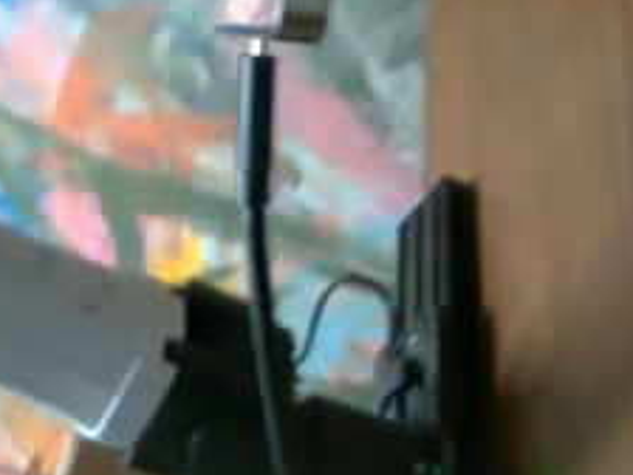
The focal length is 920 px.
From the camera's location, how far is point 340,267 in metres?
1.318

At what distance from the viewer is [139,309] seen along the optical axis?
39.5 cm

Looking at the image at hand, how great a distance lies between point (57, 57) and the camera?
108.7cm

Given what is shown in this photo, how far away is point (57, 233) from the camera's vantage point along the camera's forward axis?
4.382ft

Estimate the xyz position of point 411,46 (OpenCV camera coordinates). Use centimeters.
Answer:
(10.6, -21.3, 100.7)

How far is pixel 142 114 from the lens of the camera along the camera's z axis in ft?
3.745

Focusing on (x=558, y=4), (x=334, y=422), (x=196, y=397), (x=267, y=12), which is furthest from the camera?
(x=558, y=4)

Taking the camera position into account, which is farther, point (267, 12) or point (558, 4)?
point (558, 4)

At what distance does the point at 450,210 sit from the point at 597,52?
0.133 m

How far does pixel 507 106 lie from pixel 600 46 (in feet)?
0.307

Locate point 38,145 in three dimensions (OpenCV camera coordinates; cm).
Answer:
(-36.8, -12.3, 120.7)

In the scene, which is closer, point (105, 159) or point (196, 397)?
point (196, 397)

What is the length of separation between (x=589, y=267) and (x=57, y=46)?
2.645 ft

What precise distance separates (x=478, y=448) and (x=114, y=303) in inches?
7.86

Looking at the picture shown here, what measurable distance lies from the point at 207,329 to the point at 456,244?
7.75 inches

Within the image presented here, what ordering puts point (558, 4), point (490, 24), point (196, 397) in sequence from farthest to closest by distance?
1. point (490, 24)
2. point (558, 4)
3. point (196, 397)

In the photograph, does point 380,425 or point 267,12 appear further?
point 380,425

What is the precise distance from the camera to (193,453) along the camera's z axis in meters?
0.388

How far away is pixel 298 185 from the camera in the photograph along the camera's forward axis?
1.205 meters

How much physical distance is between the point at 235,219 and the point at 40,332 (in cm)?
89.8

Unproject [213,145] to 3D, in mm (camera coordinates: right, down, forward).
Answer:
(-132, -119, 1170)

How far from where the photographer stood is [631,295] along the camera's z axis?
407mm

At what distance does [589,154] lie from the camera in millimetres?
479
